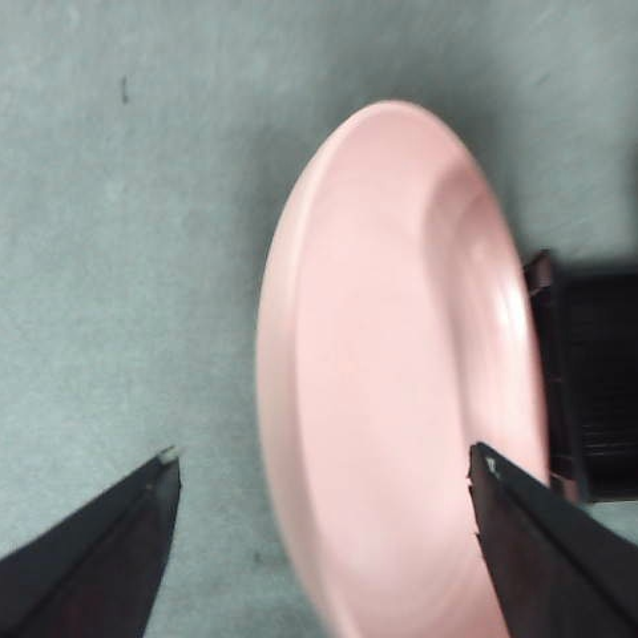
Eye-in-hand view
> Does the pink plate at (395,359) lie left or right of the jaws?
right
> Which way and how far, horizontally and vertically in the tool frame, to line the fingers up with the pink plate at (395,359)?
right 0.027 m / down 0.032 m
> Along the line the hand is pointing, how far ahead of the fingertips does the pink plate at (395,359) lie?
0.122 m
